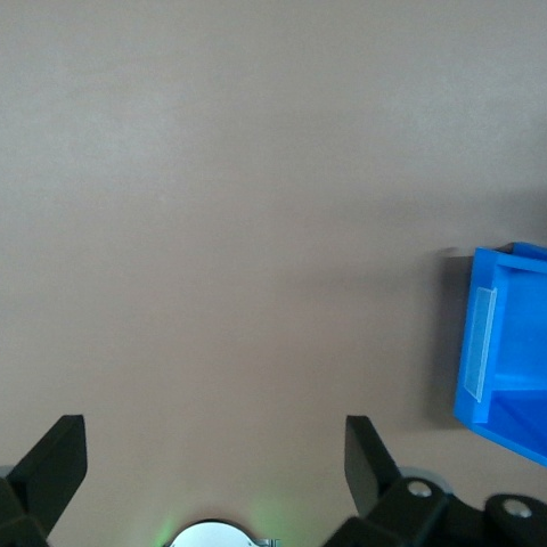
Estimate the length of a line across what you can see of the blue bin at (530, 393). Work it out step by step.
Real size ≈ 26.6 cm
Edge pixels: (529, 244), (529, 458)
Apparent size = 458 - 244 = 214 px
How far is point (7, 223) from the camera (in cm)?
59.3
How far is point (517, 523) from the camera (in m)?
0.091
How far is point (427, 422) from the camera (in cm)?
65.3
